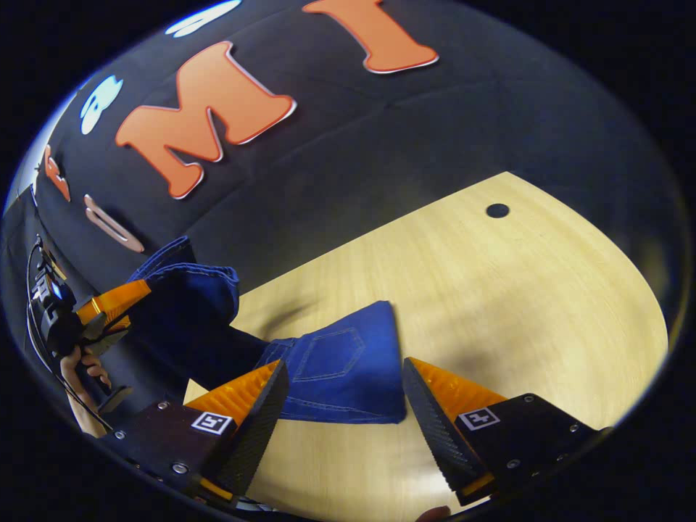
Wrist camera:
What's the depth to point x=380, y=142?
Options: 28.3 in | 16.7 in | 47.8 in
16.7 in
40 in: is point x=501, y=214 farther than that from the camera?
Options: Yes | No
No
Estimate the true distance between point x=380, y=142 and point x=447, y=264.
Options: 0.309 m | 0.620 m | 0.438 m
0.309 m
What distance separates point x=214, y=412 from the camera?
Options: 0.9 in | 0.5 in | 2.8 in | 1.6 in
2.8 in
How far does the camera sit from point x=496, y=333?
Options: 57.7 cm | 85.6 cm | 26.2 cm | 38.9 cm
26.2 cm
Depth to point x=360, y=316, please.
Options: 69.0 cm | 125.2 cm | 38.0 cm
38.0 cm
